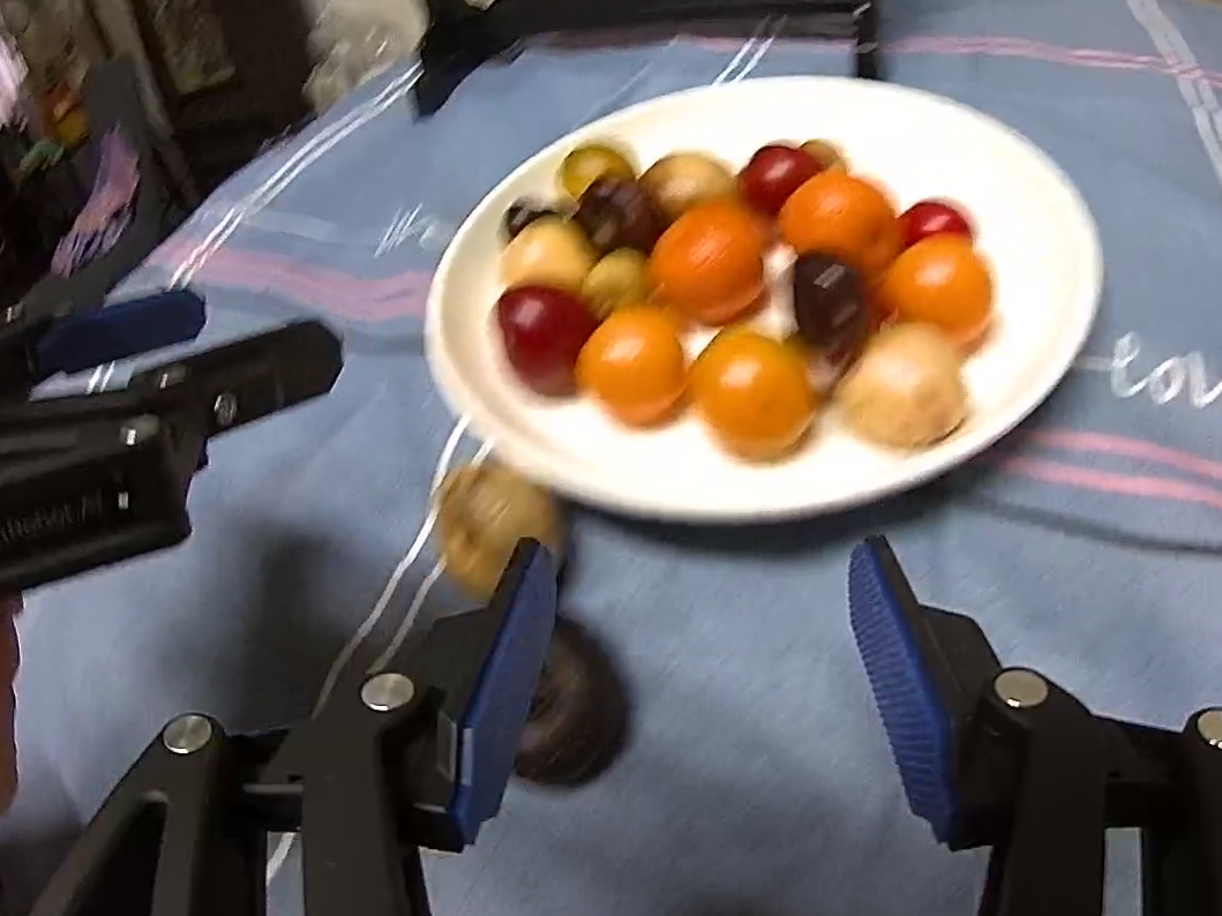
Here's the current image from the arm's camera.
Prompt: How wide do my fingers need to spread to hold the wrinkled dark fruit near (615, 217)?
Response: 3.2 cm.

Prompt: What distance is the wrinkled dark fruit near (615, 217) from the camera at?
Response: 27.1 cm.

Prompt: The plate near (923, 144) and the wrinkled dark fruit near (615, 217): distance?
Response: 15.0 cm.

